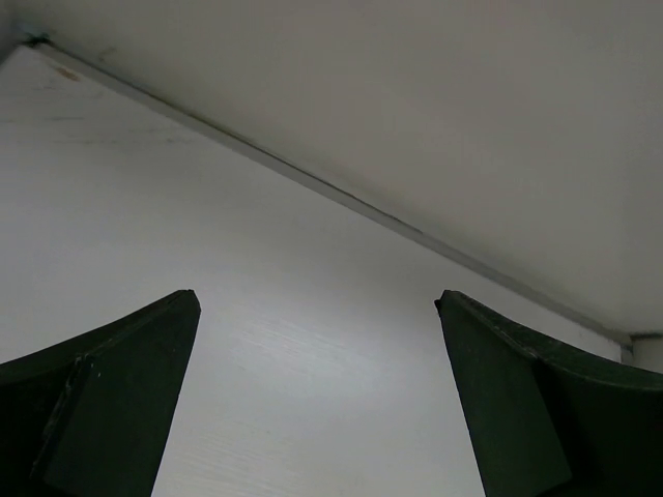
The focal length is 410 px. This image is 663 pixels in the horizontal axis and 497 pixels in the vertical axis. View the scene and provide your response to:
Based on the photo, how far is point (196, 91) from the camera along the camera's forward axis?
53.7cm

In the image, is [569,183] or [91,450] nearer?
[91,450]

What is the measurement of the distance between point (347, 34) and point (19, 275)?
0.428m

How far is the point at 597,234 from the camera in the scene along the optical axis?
0.574 meters

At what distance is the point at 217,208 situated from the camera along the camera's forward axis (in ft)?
1.774

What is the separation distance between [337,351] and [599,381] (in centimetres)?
50.2

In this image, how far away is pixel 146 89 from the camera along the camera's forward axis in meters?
0.557

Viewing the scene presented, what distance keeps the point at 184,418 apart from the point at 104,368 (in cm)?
41.6

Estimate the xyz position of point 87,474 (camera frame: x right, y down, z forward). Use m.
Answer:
(-0.052, 0.046, 0.084)

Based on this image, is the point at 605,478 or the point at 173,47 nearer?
the point at 605,478

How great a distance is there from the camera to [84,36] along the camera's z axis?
50.4 centimetres

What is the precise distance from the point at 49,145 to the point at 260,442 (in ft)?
1.425

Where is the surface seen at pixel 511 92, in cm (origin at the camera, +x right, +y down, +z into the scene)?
(18.2, -16.6, 41.3)

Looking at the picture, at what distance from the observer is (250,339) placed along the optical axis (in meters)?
0.510

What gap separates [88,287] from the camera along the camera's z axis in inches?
17.83

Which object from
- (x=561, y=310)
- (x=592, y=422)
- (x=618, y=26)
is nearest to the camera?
(x=592, y=422)

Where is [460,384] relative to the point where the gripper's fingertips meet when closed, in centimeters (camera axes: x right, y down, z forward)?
(4.6, 2.6, -1.9)

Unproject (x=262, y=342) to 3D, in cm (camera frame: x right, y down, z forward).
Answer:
(-9.1, 11.2, 51.6)

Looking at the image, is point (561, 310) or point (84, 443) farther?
point (561, 310)

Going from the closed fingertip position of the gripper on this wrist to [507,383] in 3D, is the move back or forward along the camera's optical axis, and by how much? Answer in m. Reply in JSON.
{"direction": "back", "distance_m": 0.054}

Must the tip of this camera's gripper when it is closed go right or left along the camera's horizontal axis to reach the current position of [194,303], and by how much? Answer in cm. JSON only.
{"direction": "left", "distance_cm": 4.6}

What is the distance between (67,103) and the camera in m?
0.500

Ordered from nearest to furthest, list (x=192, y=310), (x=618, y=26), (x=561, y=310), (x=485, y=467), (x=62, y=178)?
(x=485, y=467) < (x=192, y=310) < (x=618, y=26) < (x=62, y=178) < (x=561, y=310)

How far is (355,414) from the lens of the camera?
21.19 inches

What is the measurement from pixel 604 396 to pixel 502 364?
0.037 meters

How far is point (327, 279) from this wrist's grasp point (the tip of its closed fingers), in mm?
430

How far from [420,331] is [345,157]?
0.926 feet
